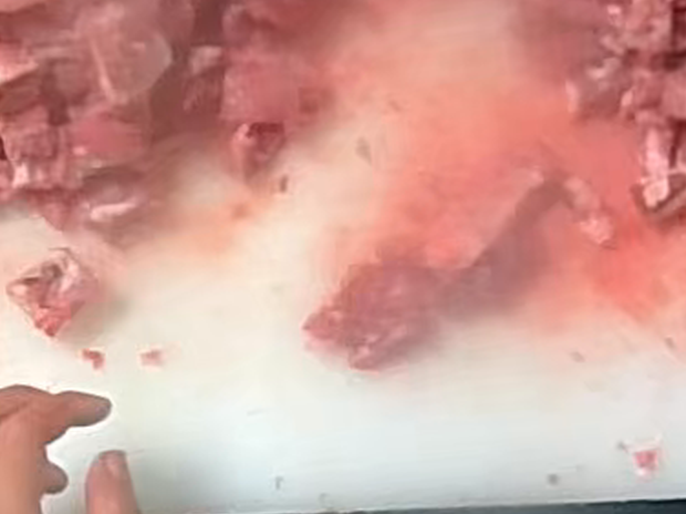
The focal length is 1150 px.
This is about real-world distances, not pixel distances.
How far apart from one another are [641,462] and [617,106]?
0.180 metres

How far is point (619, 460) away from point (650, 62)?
0.199m

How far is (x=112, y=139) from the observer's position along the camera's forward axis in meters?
0.527

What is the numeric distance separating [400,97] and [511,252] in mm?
99

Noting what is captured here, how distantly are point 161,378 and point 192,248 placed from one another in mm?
65

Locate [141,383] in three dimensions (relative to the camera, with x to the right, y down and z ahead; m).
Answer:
(-0.097, 0.061, 0.548)

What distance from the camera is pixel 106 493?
0.443 metres

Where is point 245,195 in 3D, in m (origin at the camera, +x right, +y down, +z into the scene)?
(-0.048, -0.030, 0.568)

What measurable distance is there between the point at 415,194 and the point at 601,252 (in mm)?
103

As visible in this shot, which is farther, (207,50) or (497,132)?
(497,132)

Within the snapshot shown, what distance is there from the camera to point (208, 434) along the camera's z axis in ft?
1.815

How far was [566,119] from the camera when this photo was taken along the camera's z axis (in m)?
0.613

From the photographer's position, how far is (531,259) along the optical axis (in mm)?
591

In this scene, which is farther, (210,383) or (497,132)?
(497,132)

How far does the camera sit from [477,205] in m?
0.579

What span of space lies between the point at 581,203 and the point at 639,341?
7.8 centimetres

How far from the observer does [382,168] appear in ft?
1.917

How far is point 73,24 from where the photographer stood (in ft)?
1.667

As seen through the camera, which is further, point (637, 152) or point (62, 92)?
point (637, 152)

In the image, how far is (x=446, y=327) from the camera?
57.5 cm

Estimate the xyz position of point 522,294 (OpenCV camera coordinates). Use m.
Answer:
(0.090, 0.019, 0.589)
